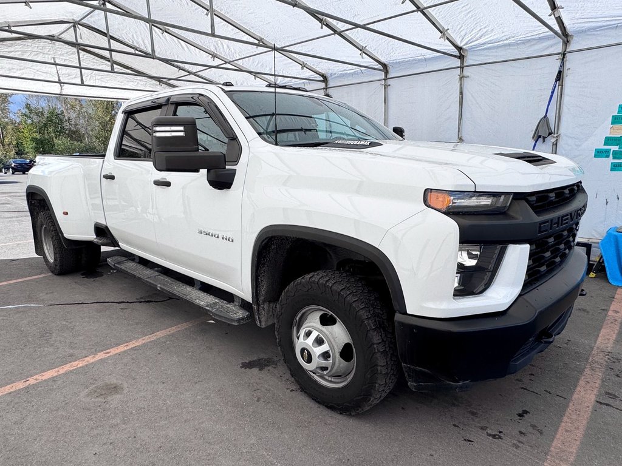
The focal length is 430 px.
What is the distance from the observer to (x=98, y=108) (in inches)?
1799

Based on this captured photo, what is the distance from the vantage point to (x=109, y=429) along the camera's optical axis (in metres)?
2.36

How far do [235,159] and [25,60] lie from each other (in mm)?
11701

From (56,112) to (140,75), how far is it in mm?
39455

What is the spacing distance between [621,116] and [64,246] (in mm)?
7867

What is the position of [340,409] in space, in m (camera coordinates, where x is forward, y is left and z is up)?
(2.44, -0.17, -1.01)

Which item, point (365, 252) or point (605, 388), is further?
point (605, 388)

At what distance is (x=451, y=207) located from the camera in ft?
6.08

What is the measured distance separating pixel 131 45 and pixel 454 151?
12.1 m

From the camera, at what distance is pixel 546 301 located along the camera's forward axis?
205cm

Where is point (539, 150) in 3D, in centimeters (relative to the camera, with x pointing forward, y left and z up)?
(734, -393, 143)

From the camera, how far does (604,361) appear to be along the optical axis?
316cm

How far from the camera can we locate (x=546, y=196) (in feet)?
7.02

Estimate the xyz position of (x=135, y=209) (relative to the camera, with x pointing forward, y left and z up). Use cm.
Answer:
(373, 154, 20)

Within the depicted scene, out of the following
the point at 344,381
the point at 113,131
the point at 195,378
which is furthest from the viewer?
the point at 113,131

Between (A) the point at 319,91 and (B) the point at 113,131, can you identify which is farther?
(A) the point at 319,91

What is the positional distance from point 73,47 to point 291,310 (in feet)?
43.7

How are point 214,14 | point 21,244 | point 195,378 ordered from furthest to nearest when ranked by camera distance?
point 214,14 > point 21,244 > point 195,378

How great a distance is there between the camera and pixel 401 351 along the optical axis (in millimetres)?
2016

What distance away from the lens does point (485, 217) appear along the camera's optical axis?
1878 millimetres

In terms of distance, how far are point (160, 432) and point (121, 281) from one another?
3.18 m

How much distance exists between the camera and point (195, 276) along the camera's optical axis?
3.29m

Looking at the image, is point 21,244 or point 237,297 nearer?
point 237,297
